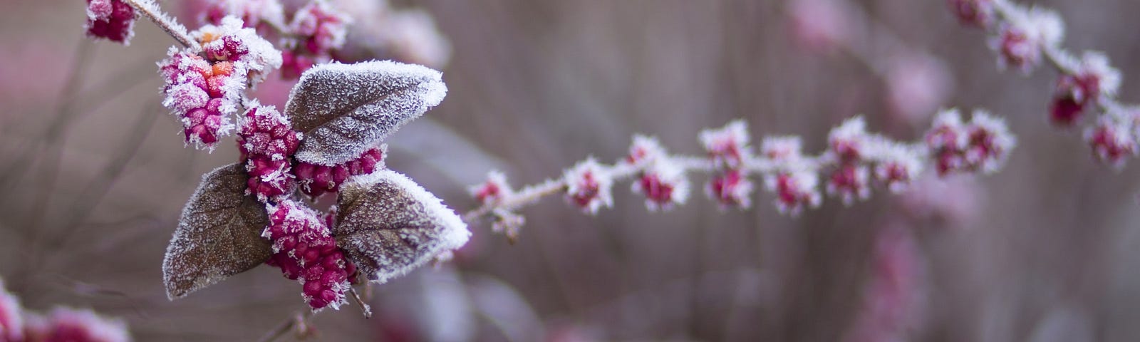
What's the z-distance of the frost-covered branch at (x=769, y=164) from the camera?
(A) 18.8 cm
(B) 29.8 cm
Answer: A
